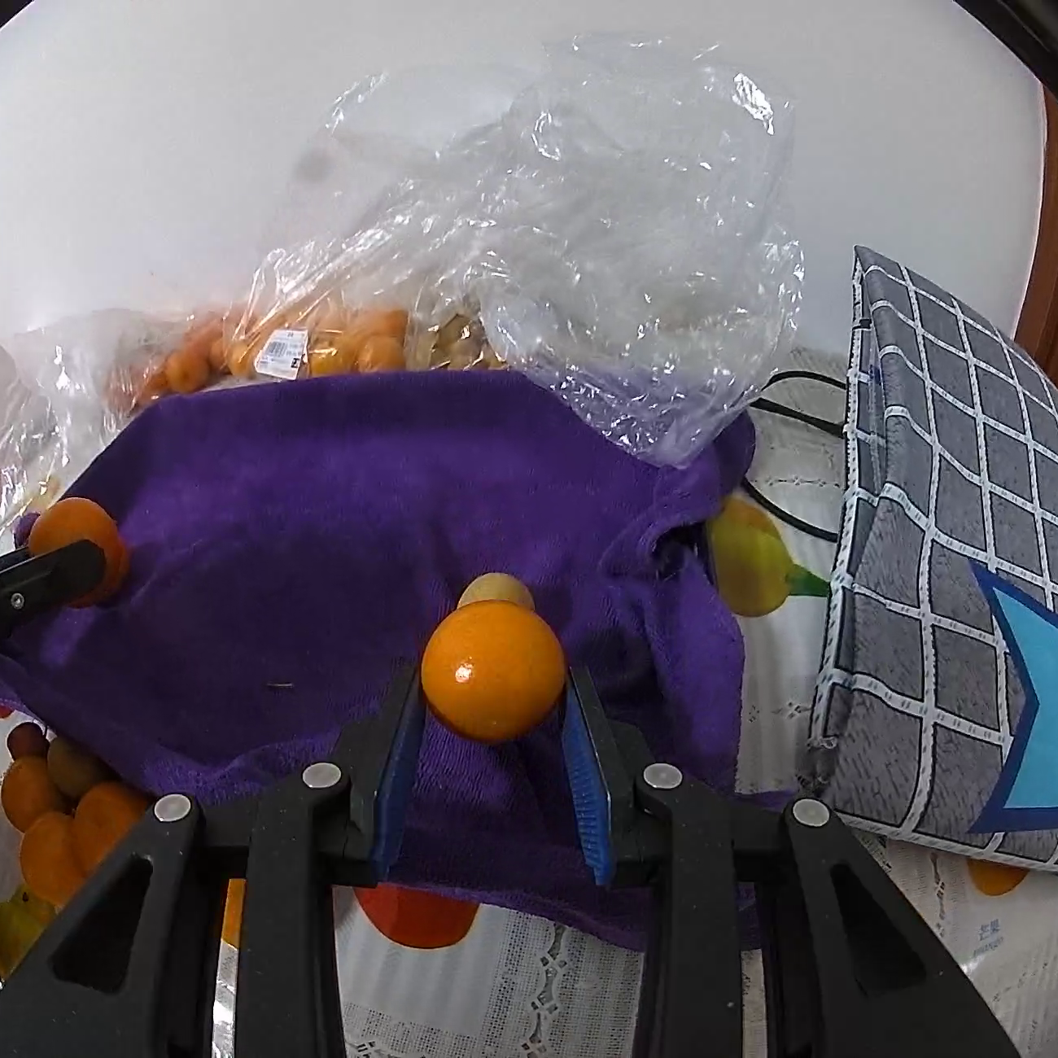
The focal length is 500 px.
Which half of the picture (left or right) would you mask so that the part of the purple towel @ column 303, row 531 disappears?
left
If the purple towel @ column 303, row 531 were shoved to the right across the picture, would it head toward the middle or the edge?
the middle
